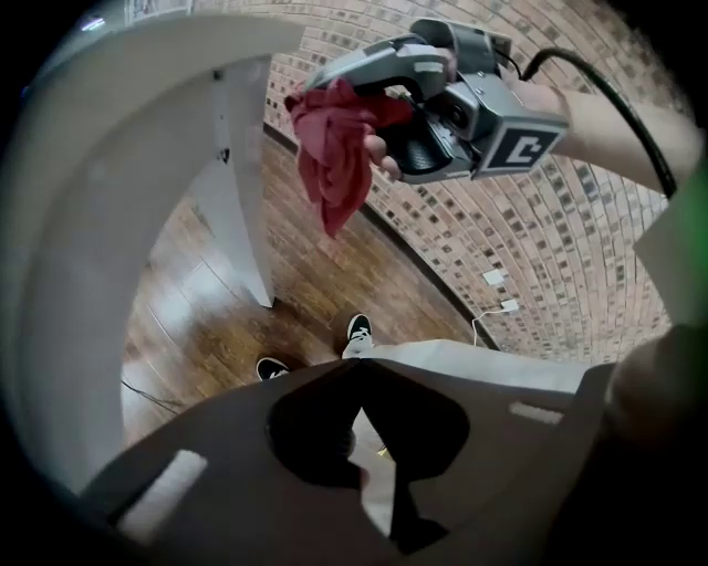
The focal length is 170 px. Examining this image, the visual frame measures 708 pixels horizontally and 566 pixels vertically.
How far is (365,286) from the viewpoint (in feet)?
2.934

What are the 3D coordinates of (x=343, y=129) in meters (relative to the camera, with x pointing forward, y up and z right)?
(0.102, 0.110, -0.010)

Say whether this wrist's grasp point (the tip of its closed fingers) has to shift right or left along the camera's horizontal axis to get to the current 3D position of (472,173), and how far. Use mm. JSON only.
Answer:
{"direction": "right", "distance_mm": 87}

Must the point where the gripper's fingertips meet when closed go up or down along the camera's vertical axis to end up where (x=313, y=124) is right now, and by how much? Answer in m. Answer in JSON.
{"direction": "up", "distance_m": 0.167}

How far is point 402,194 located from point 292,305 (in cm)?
77.5

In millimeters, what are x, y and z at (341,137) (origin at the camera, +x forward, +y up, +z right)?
(106, 106, -12)

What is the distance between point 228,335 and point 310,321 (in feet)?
1.160

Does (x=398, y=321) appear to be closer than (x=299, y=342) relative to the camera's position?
No

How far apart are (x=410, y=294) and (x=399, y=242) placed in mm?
336

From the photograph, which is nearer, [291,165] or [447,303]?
[291,165]

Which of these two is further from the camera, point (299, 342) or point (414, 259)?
point (414, 259)

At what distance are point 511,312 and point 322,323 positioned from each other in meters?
1.173

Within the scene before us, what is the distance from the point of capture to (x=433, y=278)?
1.074m

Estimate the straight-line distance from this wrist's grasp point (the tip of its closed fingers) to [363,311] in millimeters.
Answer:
745

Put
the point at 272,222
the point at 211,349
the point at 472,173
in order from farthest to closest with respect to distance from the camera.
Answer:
the point at 272,222, the point at 211,349, the point at 472,173

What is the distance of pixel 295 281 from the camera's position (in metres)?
0.752

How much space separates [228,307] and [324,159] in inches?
28.98

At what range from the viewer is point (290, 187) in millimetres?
894

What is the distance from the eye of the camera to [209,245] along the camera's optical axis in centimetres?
62.2

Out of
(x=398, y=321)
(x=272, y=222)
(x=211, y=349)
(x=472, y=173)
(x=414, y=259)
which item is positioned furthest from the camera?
(x=414, y=259)

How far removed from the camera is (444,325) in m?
1.052

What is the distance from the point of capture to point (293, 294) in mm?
729

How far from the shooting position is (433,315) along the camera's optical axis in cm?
103.5

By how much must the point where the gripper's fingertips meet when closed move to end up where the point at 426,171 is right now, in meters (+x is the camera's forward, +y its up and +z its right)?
(0.007, 0.138, 0.048)

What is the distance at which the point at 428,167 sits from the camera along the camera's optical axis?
115mm

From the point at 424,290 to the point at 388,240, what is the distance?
406 millimetres

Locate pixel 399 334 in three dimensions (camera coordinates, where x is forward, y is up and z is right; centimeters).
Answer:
(88.9, -32.4, 23.7)
